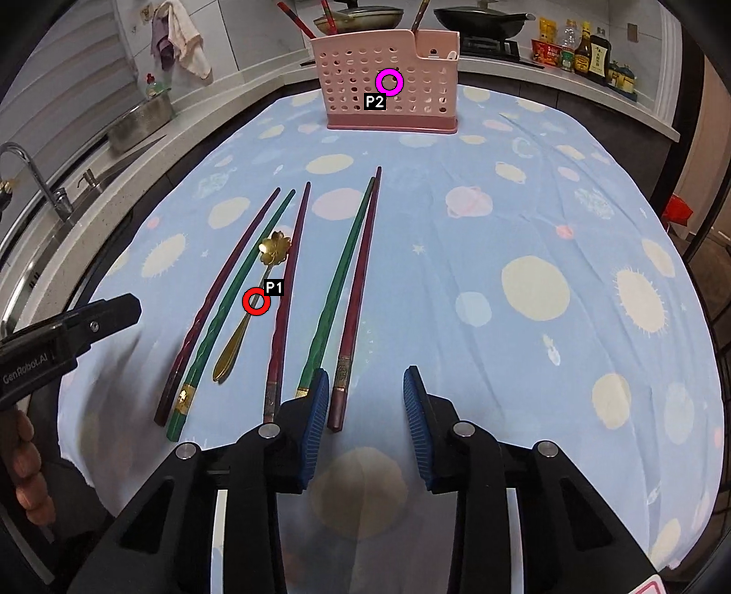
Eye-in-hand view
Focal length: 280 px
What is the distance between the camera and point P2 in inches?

10.5

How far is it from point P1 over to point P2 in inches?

11.8

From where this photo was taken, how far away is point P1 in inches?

7.3

